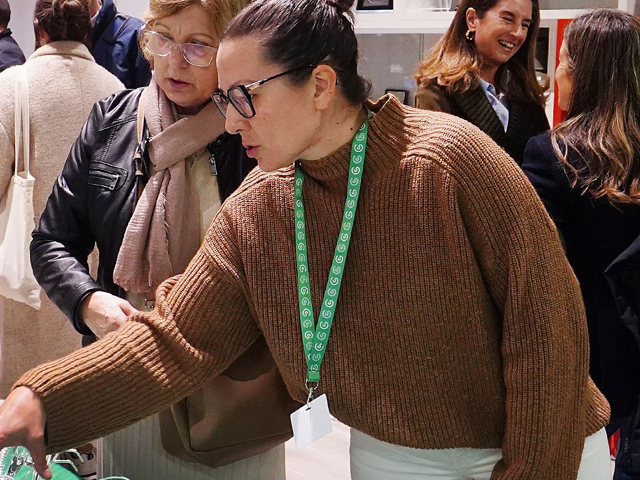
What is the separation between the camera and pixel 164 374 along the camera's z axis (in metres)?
1.57

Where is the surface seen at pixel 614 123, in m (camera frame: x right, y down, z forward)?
(0.60, -0.24, 2.12)

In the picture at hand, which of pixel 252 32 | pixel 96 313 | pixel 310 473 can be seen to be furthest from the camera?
pixel 310 473

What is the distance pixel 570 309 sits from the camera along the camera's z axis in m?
1.51

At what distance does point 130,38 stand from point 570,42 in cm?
245

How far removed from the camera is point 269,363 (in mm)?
1757

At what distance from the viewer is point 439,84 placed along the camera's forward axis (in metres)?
2.76

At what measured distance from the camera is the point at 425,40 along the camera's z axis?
4.78 meters

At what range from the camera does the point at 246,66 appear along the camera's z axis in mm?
1452

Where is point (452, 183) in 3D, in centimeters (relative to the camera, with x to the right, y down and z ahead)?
(19, -8, 145)

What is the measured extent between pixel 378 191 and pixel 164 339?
40cm

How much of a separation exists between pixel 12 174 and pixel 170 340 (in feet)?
4.95

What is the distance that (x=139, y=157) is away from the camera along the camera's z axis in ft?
6.95

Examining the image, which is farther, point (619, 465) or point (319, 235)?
point (619, 465)

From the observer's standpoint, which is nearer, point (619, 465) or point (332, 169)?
point (332, 169)

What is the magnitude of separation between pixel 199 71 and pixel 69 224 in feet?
1.53

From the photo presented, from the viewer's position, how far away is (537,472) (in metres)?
1.49

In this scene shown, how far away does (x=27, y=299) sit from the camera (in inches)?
113

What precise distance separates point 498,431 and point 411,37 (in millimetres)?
3499

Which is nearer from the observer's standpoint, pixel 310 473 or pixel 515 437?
pixel 515 437

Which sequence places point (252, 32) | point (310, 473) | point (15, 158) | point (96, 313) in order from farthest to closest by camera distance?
point (310, 473) → point (15, 158) → point (96, 313) → point (252, 32)

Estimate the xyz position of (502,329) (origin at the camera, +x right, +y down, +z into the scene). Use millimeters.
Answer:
(267, 130, 1500)

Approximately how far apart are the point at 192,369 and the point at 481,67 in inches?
63.4
